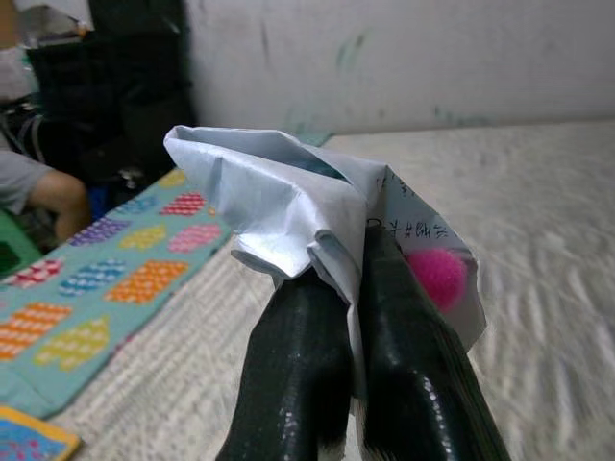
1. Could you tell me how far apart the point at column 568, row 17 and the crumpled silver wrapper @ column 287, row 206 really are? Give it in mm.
Around 1275 millimeters
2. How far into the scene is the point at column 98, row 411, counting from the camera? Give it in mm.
Around 515 millimeters
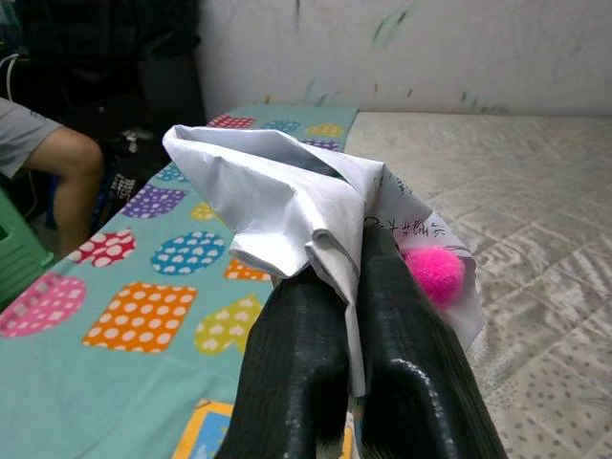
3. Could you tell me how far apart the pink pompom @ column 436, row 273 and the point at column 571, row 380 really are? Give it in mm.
Around 495 millimeters
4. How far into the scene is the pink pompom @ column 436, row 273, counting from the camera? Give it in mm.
Around 100 millimeters
